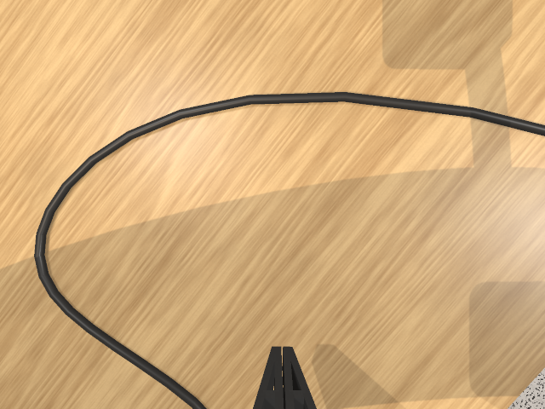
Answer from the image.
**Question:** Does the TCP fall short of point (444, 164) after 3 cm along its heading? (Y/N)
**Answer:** Y.

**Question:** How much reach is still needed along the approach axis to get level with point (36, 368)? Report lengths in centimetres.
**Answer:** 3.0 cm.

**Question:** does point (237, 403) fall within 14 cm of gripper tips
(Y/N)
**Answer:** Y.

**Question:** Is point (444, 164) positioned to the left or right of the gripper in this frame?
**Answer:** Right.

